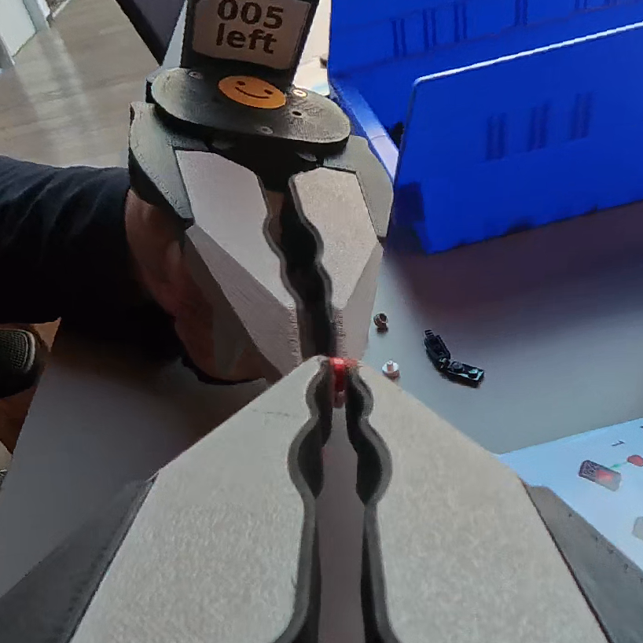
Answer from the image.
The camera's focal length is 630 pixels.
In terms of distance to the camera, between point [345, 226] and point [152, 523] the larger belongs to point [345, 226].
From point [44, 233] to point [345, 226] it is 8.6 inches.
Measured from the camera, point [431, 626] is 2.7 inches away.
